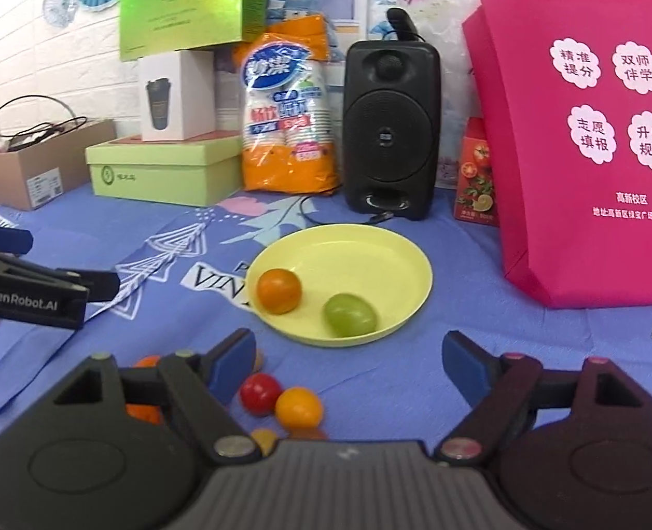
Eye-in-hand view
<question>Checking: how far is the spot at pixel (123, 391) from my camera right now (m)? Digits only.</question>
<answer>0.078</answer>
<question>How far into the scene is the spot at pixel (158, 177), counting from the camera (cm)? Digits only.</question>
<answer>55.5</answer>
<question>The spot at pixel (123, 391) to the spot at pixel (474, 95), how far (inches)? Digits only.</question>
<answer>23.1</answer>
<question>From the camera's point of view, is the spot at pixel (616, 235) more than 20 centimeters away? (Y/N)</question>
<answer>Y</answer>
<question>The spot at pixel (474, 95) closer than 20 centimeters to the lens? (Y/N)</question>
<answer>N</answer>
